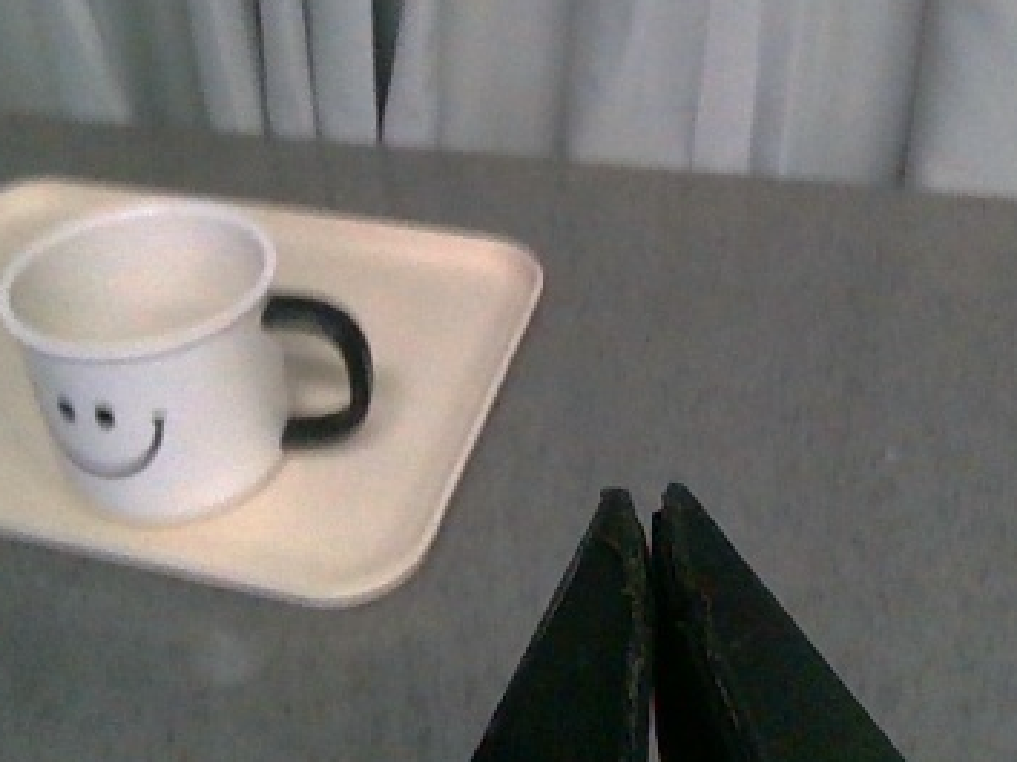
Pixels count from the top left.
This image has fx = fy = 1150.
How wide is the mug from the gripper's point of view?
3.9 in

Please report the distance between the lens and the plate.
19.3 in

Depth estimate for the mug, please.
14.8 in

